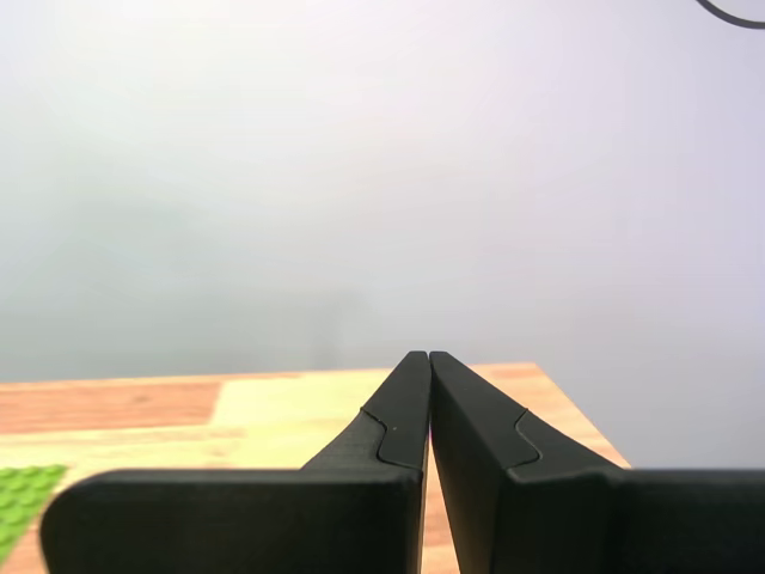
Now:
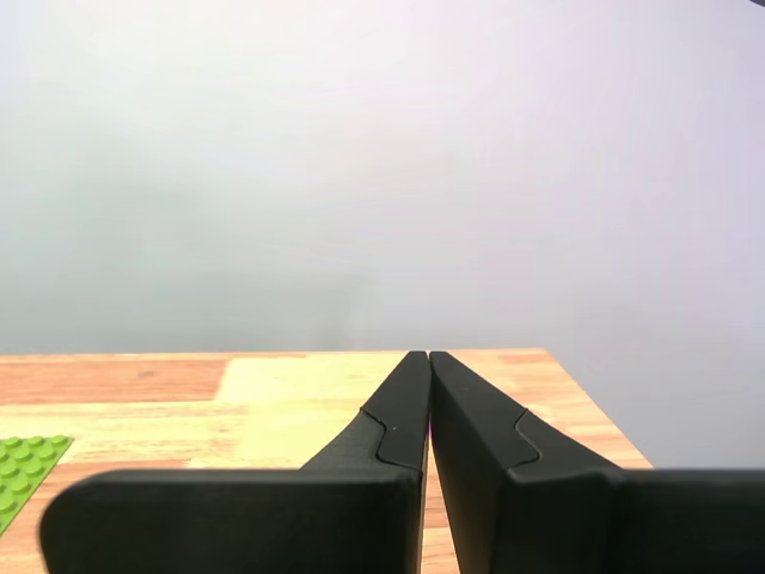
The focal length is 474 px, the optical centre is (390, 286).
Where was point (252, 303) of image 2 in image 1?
[245, 323]
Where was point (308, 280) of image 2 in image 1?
[300, 299]
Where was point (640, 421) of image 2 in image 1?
[633, 431]
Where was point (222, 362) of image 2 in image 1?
[216, 385]
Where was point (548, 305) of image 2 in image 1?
[538, 318]
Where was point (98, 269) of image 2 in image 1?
[89, 294]
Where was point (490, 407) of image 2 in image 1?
on the gripper
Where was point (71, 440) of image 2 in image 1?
[66, 469]
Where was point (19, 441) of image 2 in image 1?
[14, 472]
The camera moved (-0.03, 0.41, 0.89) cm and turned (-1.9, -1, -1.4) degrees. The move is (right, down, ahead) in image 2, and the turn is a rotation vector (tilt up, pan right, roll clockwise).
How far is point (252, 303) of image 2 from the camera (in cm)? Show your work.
Match in image 1: (245, 323)
Lens distortion: small
Without the rotation = (245, 323) rotated by (1.9, 1, 1.4) degrees = (254, 304)
Parallax in x = 254 − 252 = 2 px, too small to triangulate
Estimated depth ≈ 103.9 cm
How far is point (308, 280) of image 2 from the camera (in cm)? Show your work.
Match in image 1: (300, 299)
Lens distortion: small
Without the rotation = (300, 299) rotated by (1.9, 1, 1.4) degrees = (308, 281)
Parallax in y = 281 − 280 = 1 px, too small to triangulate
Estimated depth ≈ 103.8 cm
